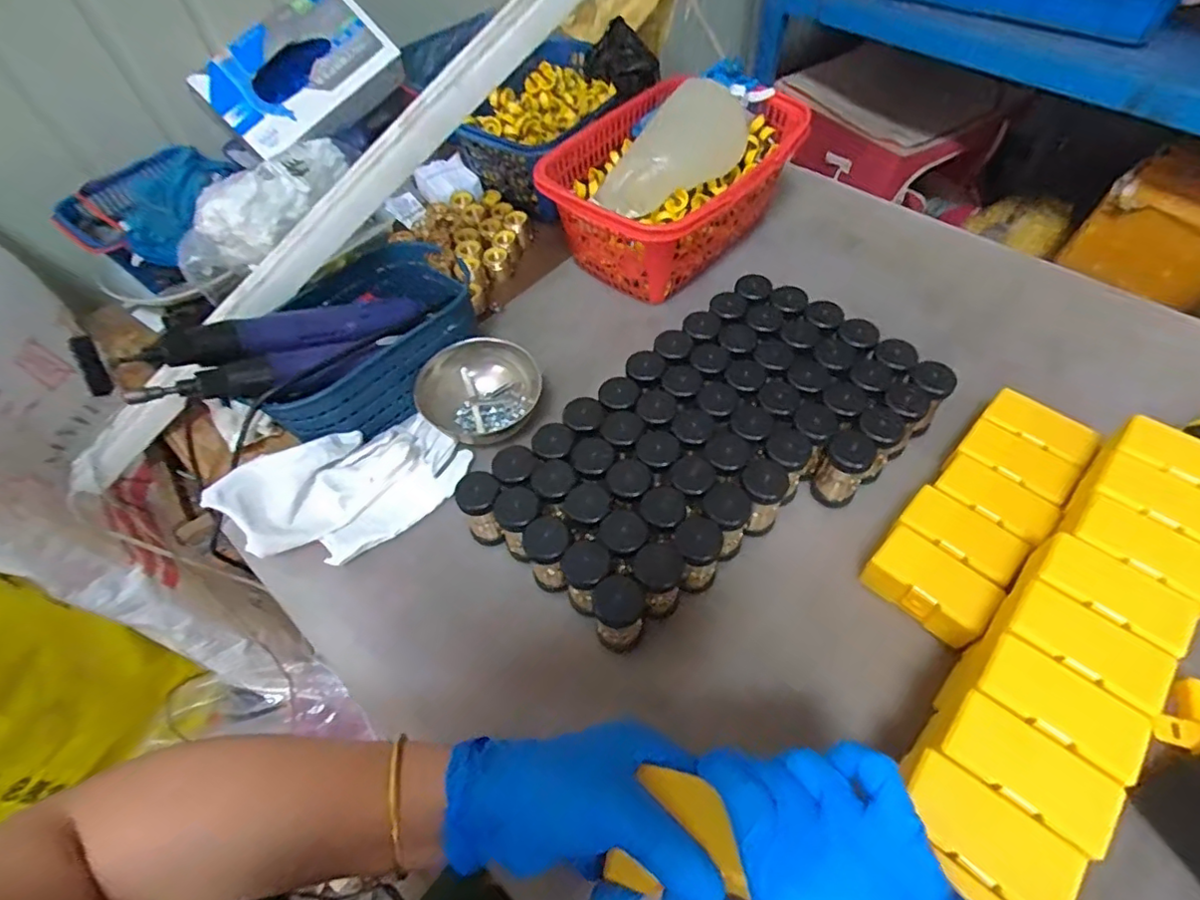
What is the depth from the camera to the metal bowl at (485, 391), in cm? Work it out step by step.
Opposite edges: (413, 391), (542, 391)
Real size parallel to the image plane ≈ 12.3 cm
Apparent size = 542 - 413 = 129 px
Focal length ≈ 590 px
Distance from the camera = focal length * real size / apparent size = 590 * 12.3 / 129 = 56.3 cm
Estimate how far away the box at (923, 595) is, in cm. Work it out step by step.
Opposite edges: (873, 552), (987, 625)
Real size parallel to the image plane ≈ 10.0 cm
Apparent size = sqrt((987 - 873)^2 + (625 - 552)^2) = 135 px
Distance from the camera = focal length * real size / apparent size = 590 * 10.0 / 135 = 43.7 cm
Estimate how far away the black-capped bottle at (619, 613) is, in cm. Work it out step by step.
Opposite edges: (619, 574), (619, 652)
Real size parallel to the image plane ≈ 5.7 cm
Apparent size = 652 - 574 = 78 px
Distance from the camera = focal length * real size / apparent size = 590 * 5.7 / 78 = 43.1 cm
